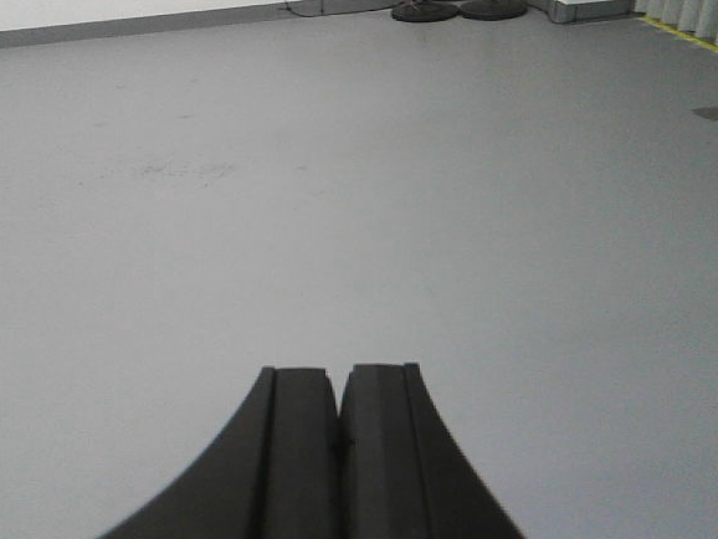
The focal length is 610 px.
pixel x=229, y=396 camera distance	1.23 m.
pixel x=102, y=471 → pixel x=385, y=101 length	1.77 m.
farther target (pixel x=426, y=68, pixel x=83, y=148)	Pixel x=426, y=68.
